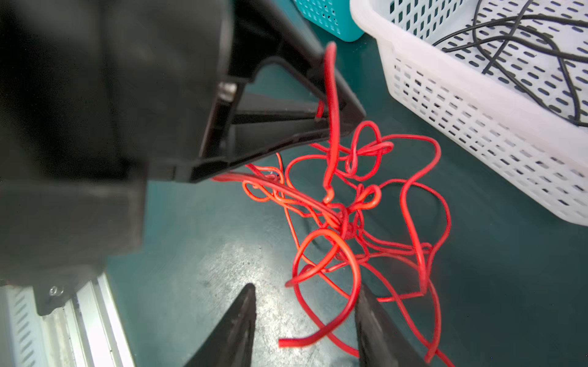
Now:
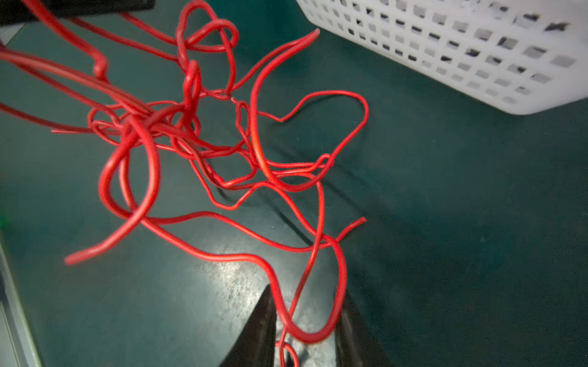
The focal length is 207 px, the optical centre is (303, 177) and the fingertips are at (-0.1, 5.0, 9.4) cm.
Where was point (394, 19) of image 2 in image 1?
[490, 128]
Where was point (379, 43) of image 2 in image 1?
[458, 134]
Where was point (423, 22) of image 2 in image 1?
[520, 142]
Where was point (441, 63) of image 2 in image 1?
[519, 167]
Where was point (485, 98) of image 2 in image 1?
[543, 202]
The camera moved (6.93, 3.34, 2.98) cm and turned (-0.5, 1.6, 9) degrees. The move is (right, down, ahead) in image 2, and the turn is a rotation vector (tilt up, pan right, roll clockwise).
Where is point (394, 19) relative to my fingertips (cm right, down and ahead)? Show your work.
In image 1: (490, 128)
Lens distortion: small
Without the rotation = (490, 128) rotated by (0.5, -1.6, -9) degrees = (470, 100)
Disparity in y = 100 - 19 = 81 px
Pixels from centre = 100 - 177 = -77 px
Depth = (focal length * move down - pixels from centre * move ahead) / disparity = (207 * 3.34 - (-77) * 2.98) / 81 = (691.38 - (-229.46)) / 81 = 920.84 / 81 = 11.4 cm
Right of the camera: about 5.0 cm
Down from the camera: about -8.2 cm
Offset = (right, down, depth) - fingertips = (5.0, -8.2, 11.4) - (-0.1, 5.0, 9.4) = (5.1, -13.2, 2.0) cm
If I closed now, would that point be between the fingertips? no
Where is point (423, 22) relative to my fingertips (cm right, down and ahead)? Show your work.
In image 1: (520, 142)
Lens distortion: small
Without the rotation = (520, 142) rotated by (0.5, -1.6, -9) degrees = (501, 109)
Disparity in y = 109 - 22 = 87 px
Pixels from centre = 109 - 177 = -68 px
Depth = (focal length * move down - pixels from centre * move ahead) / disparity = (207 * 3.34 - (-68) * 2.98) / 87 = (691.38 - (-202.64)) / 87 = 894.02 / 87 = 10.3 cm
Right of the camera: about 5.9 cm
Down from the camera: about -7.3 cm
Offset = (right, down, depth) - fingertips = (5.9, -7.3, 10.3) - (-0.1, 5.0, 9.4) = (6.0, -12.3, 0.9) cm
If I closed now, would that point be between the fingertips? no
